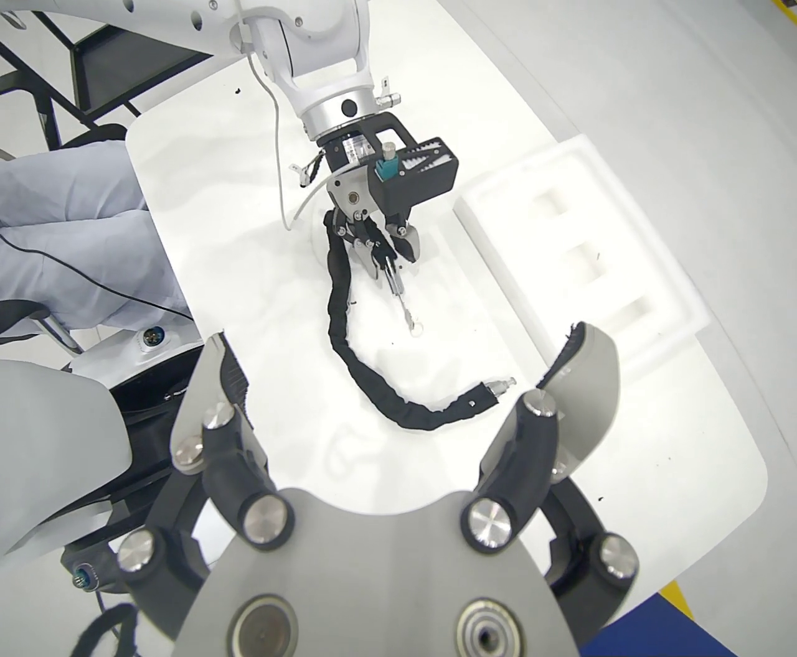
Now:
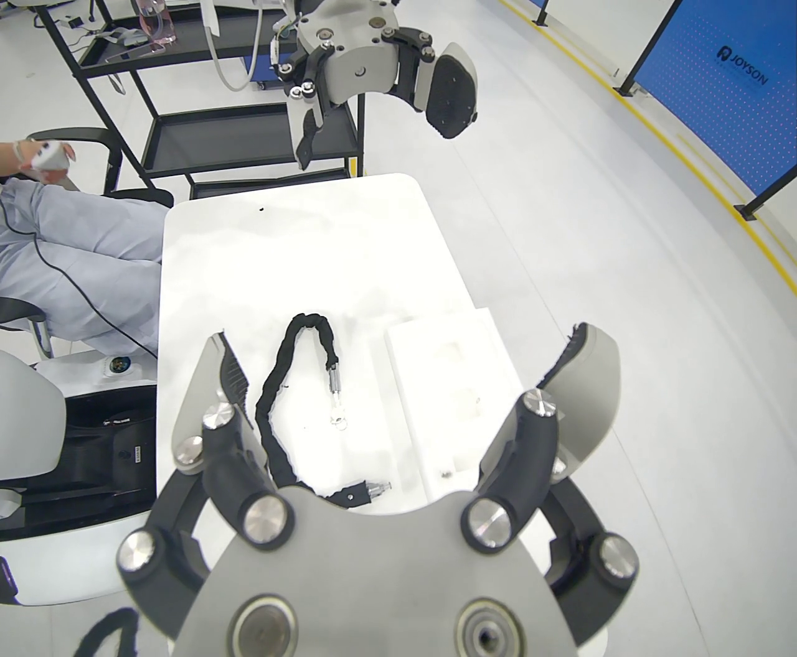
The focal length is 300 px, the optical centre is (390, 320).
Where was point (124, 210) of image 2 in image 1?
[79, 161]
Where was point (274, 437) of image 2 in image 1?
[362, 362]
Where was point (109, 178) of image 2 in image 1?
[48, 131]
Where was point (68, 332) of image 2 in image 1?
[82, 319]
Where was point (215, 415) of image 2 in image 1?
on the gripper
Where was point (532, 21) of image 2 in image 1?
out of view
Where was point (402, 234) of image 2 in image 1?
[432, 71]
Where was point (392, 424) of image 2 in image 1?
[494, 313]
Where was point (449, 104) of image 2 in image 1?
out of view
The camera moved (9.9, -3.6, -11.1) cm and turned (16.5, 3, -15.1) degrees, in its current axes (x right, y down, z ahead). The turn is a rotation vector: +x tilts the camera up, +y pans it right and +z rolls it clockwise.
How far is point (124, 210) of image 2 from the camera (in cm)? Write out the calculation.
Same point in image 1: (79, 161)
Lens distortion: too large to triangulate
Estimated depth ≈ 70.6 cm
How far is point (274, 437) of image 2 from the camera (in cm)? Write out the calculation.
Same point in image 1: (362, 362)
Lens distortion: small
Corrected for the turn = (362, 362) rotated by (-16.5, -3, 15.1) degrees = (320, 444)
Shift in x = 320 - 274 = 46 px
Pixels from centre = 320 - 390 = -70 px
Depth = (focal length · move right - pixels from centre · move ahead) / shift = (300 · 9.9 - (-70) · (-11.1)) / 46 = (2970 - 777) / 46 = 2193 / 46 = 47.7 cm
